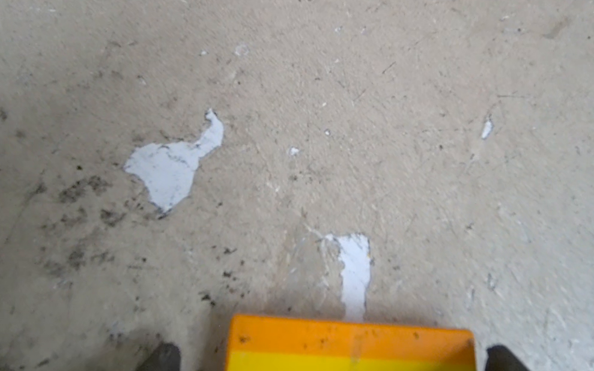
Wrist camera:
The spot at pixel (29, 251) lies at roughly 11.6 cm from the camera.
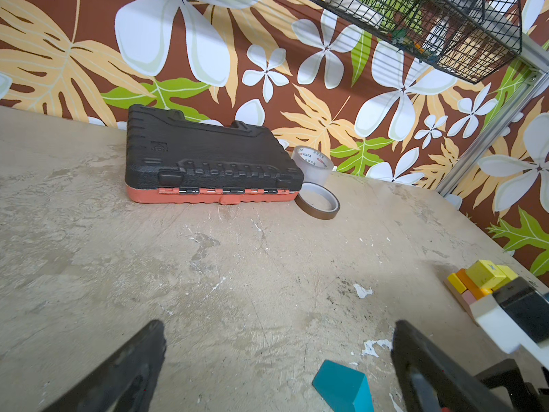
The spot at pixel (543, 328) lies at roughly 15.7 cm from the camera.
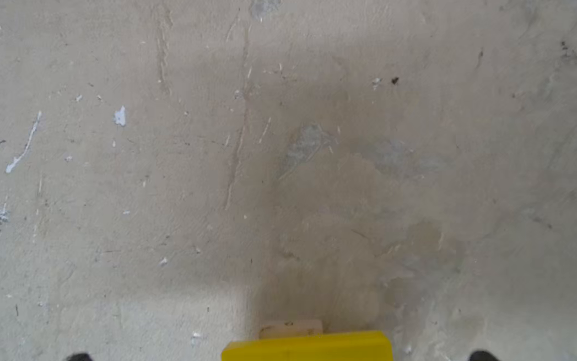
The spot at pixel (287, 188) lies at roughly 16.5 cm from the camera.
